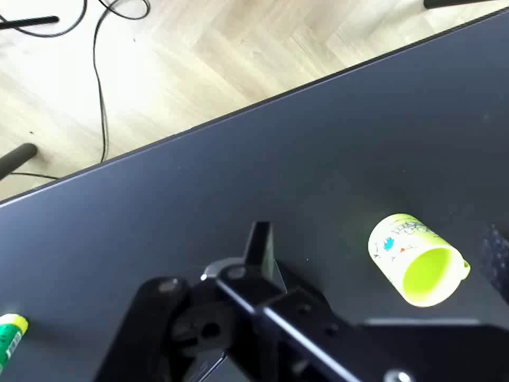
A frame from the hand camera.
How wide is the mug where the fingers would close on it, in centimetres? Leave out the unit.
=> 8.3
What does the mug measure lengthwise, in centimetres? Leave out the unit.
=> 12.7
